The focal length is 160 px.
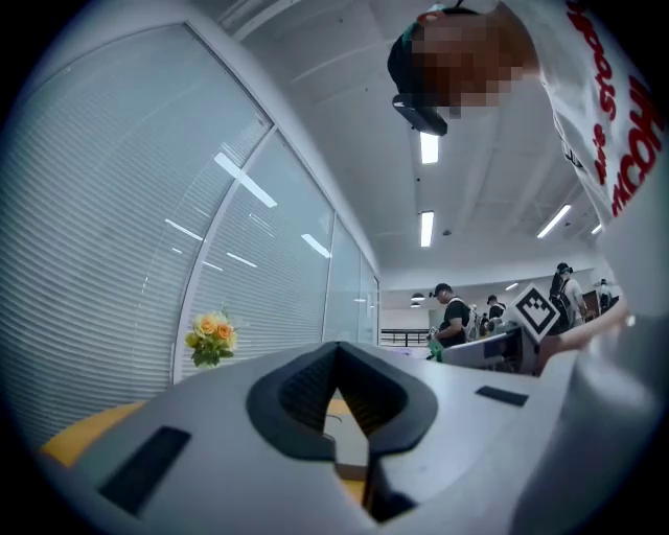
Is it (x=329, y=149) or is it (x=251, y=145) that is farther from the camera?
(x=329, y=149)

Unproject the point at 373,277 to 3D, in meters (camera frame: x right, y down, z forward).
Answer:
(0.808, 0.224, 3.279)

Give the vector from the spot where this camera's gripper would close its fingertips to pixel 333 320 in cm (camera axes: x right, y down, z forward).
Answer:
(-2.3, 46.9, 138.1)

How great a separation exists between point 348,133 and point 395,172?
1.03 metres

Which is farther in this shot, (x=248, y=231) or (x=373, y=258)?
(x=373, y=258)

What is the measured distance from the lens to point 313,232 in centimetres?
128.4

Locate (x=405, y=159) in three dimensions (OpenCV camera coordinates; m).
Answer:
(1.105, -1.716, 2.105)

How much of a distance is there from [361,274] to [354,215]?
930 millimetres

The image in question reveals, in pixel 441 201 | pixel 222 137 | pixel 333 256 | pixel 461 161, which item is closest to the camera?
pixel 222 137

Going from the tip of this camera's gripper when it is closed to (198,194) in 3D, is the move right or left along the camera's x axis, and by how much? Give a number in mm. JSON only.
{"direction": "left", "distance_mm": 570}

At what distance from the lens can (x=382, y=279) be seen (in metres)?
4.24

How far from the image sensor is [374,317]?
123.72 inches

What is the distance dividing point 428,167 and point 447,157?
381 millimetres

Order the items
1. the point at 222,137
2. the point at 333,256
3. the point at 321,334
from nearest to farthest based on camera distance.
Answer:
the point at 222,137
the point at 321,334
the point at 333,256

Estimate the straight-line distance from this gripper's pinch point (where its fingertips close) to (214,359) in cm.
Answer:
36.9

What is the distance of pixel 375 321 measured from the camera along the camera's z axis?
3.22 metres

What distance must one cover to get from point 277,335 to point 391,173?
2823mm

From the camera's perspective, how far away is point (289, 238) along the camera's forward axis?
3.321 ft

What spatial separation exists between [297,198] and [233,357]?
3.576 ft

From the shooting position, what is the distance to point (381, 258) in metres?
4.46

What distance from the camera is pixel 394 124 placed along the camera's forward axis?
1.64 m

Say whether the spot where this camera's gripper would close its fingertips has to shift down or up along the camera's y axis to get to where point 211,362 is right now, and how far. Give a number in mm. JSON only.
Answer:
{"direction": "down", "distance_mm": 166}

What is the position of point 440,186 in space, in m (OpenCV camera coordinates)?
(2.013, -1.546, 2.506)

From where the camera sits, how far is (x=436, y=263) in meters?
3.88

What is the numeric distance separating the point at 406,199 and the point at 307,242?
2.55 m

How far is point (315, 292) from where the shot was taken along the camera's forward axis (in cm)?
124.8

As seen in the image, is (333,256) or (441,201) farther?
(441,201)
